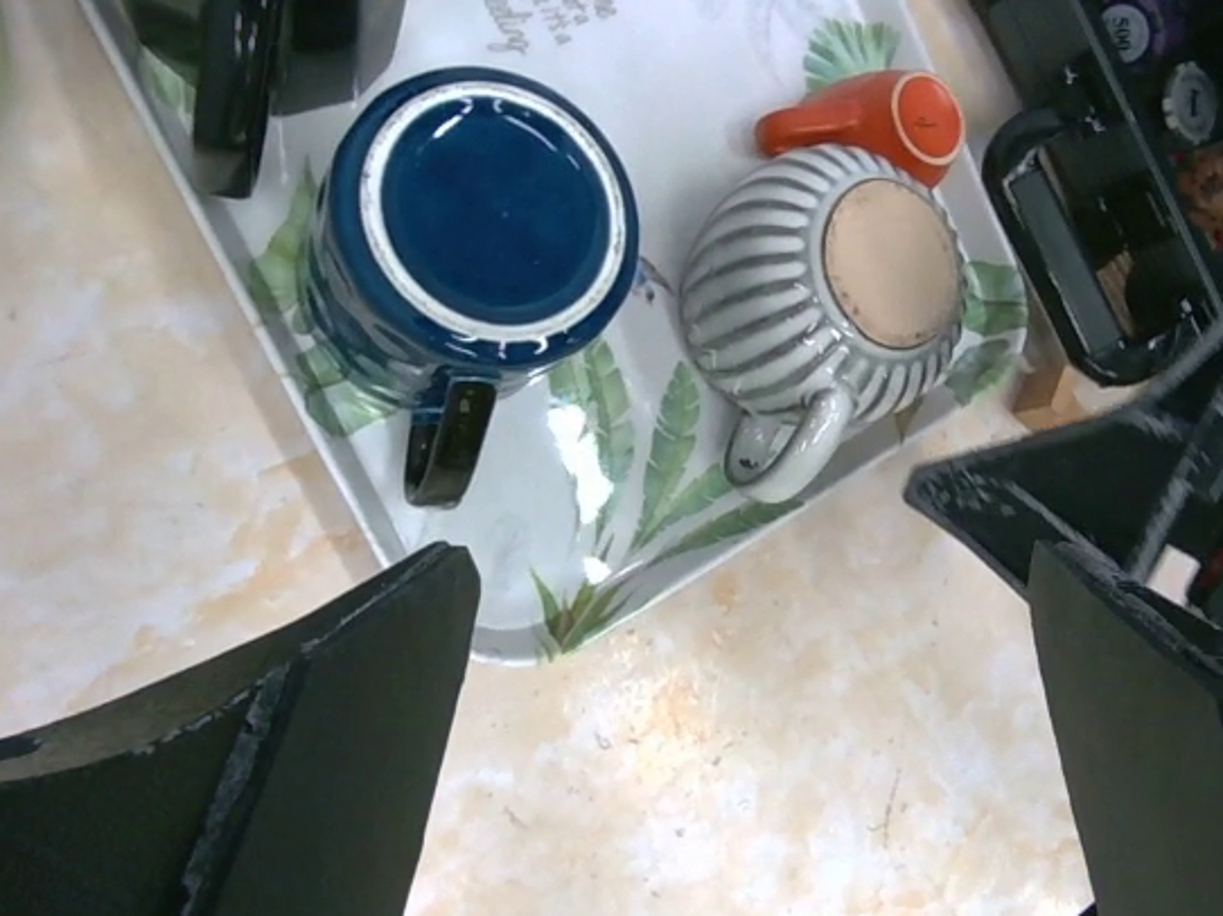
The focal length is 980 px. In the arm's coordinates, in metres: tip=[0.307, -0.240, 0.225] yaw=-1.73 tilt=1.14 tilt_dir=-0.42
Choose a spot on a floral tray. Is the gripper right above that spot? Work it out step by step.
Floral tray: at (680, 37)
Where the gripper would land: (447, 606)
Gap right in the picture ≈ 0.073 m
Gap up in the picture ≈ 0.226 m
Picture right, in the arm's axes = (cos(yaw), sin(yaw)) = (cos(-1.73), sin(-1.73)) = (-0.159, -0.987)
Picture up, in the arm's axes = (-sin(yaw), cos(yaw)) = (0.987, -0.159)
Move = gap right × picture right + gap up × picture up = 0.073 × (-0.159, -0.987) + 0.226 × (0.987, -0.159) = (0.211, -0.108) m
Target = tip + move = (0.307, -0.240) + (0.211, -0.108) = (0.518, -0.348) m
Distance to move = √(0.211² + (-0.108)²) = 0.237 m
Lined up (within 0.02 m)? 0.237 ≥ 0.02, so no
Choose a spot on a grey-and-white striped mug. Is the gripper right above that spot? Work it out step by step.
Grey-and-white striped mug: at (826, 296)
Where the gripper would land: (447, 606)
Gap right in the picture ≈ 0.097 m
Gap up in the picture ≈ 0.099 m
Picture right, in the arm's axes = (cos(yaw), sin(yaw)) = (cos(-1.73), sin(-1.73)) = (-0.159, -0.987)
Picture up, in the arm's axes = (-sin(yaw), cos(yaw)) = (0.987, -0.159)
Move = gap right × picture right + gap up × picture up = 0.097 × (-0.159, -0.987) + 0.099 × (0.987, -0.159) = (0.082, -0.111) m
Target = tip + move = (0.307, -0.240) + (0.082, -0.111) = (0.389, -0.351) m
Distance to move = √(0.082² + (-0.111)²) = 0.138 m
Lined up (within 0.02 m)? 0.138 ≥ 0.02, so no
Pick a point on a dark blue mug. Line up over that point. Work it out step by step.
Dark blue mug: at (477, 217)
Where the gripper would land: (447, 606)
Gap right in the picture ≈ -0.020 m (as if seen from straight overhead; perspective puts the point's pixel right of the landing spot)
Gap up in the picture ≈ 0.098 m
Picture right, in the arm's axes = (cos(yaw), sin(yaw)) = (cos(-1.73), sin(-1.73)) = (-0.159, -0.987)
Picture up, in the arm's axes = (-sin(yaw), cos(yaw)) = (0.987, -0.159)
Move = gap right × picture right + gap up × picture up = -0.020 × (-0.159, -0.987) + 0.098 × (0.987, -0.159) = (0.100, 0.004) m
Target = tip + move = (0.307, -0.240) + (0.100, 0.004) = (0.407, -0.236) m
Distance to move = √(0.100² + 0.004²) = 0.100 m
Lined up before moving (within 0.02 m)? 0.100 ≥ 0.02, so no
